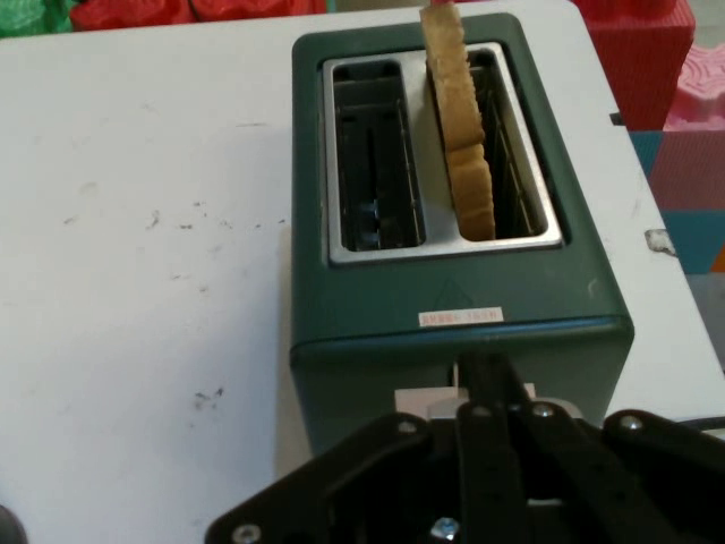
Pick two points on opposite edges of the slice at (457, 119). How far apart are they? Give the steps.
Real size ≈ 1.5 cm
Opposite edges: (440, 123), (480, 116)
Apparent size = √((480 - 440)² + (123 - 116)²) = 41 px
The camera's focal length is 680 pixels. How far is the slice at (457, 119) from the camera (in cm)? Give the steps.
Distance = focal length × real size / apparent size = 680 × 1.5 / 41 = 24.9 cm
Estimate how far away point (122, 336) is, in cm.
43.5
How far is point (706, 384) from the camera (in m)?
0.388
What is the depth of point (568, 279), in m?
0.248
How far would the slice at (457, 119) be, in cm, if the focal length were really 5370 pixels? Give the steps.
Distance = focal length × real size / apparent size = 5370 × 1.5 / 41 = 196.5 cm
